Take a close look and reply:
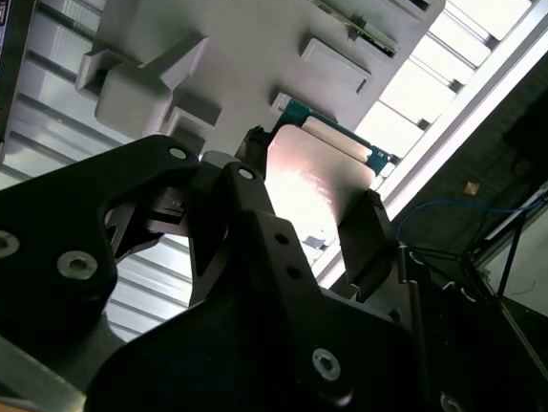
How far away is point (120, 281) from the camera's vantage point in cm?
43.2

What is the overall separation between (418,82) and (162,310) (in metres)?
0.370

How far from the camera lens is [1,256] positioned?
60mm

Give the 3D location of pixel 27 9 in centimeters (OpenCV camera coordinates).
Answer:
(-17.7, -14.1, 26.9)

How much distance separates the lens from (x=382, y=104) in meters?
0.318

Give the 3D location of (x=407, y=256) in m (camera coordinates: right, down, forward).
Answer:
(0.042, 0.016, 0.118)

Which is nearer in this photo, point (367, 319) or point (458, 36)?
point (367, 319)

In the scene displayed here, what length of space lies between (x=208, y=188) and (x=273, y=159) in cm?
4.1

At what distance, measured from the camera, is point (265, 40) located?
0.288 metres

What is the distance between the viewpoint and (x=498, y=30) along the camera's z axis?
0.285 m

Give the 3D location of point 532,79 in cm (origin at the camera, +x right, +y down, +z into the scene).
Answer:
(73.4, -35.8, 105.2)

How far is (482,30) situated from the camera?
28.6 cm

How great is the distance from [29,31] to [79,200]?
27.6 cm

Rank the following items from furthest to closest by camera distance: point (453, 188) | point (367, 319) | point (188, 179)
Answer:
point (453, 188) → point (188, 179) → point (367, 319)

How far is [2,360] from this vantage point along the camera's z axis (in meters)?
0.060

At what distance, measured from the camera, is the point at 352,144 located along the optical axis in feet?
0.495

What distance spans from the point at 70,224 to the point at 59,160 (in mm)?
327

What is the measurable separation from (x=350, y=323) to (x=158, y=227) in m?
0.060

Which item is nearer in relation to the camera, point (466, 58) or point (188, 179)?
point (188, 179)

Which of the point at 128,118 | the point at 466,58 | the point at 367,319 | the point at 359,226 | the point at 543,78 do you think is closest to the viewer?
the point at 367,319

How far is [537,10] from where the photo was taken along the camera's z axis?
277 millimetres

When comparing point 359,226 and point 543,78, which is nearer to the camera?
point 359,226

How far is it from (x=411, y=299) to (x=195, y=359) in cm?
5.8
